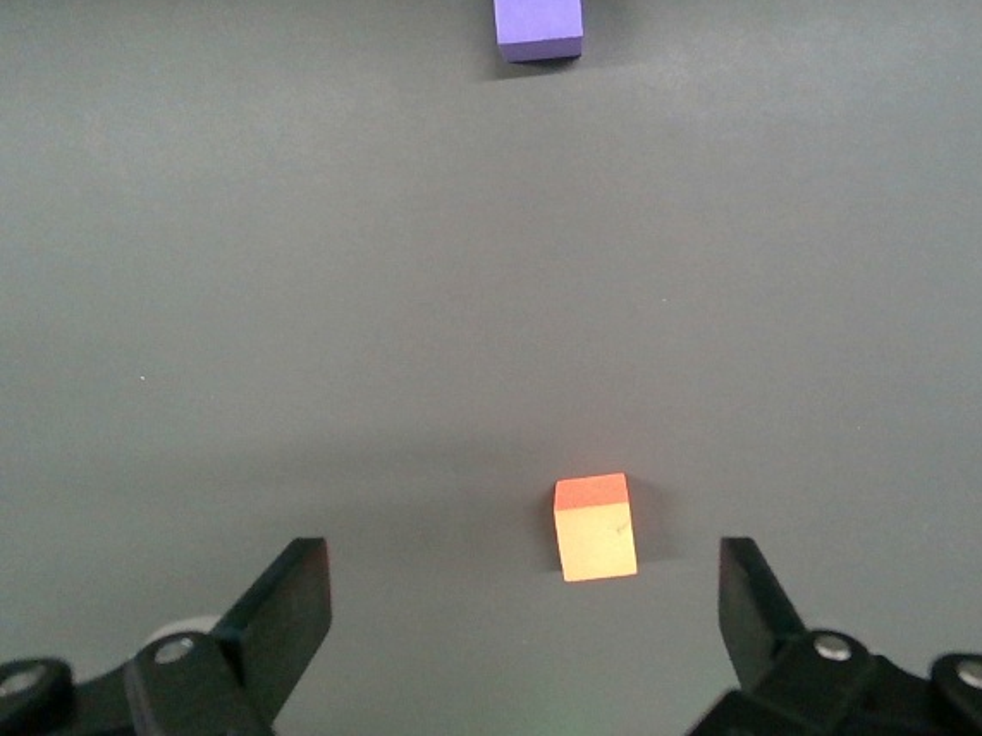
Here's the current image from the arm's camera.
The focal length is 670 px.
the orange block at <590, 504> aperture needed:
5.8cm.
the orange block at <590, 504> distance to camera:
53.8cm.
